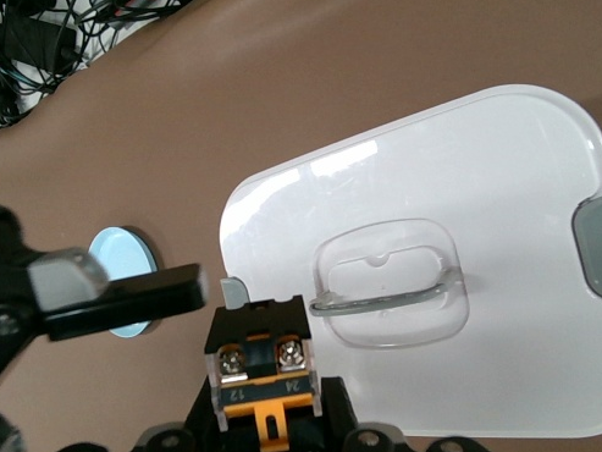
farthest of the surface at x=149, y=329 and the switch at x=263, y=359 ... surface at x=149, y=329
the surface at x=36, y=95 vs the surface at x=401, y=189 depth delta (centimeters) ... 57
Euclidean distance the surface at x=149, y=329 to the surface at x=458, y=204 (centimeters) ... 61
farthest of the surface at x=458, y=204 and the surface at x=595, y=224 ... surface at x=458, y=204
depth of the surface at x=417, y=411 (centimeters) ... 36
